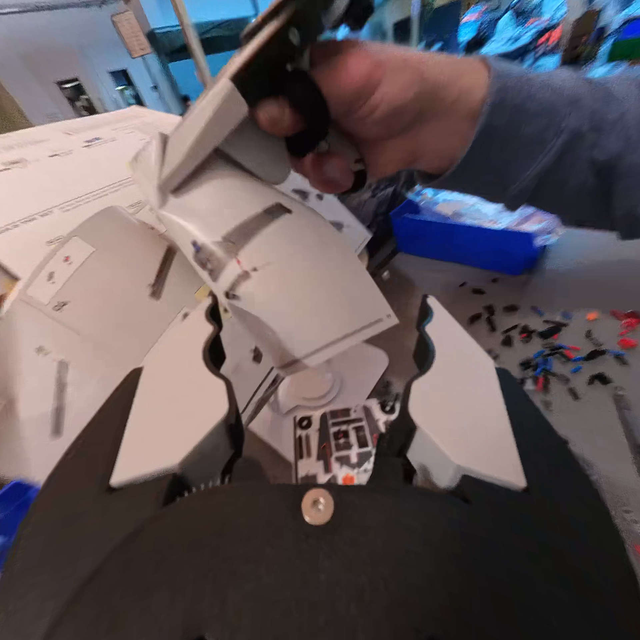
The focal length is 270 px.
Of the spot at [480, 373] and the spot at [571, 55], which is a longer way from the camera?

The spot at [571, 55] is deeper.

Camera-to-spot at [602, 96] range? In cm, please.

Estimated at 19cm.

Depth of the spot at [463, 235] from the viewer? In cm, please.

About 54cm from the camera.

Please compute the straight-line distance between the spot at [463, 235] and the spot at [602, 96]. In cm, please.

Roughly 36cm.

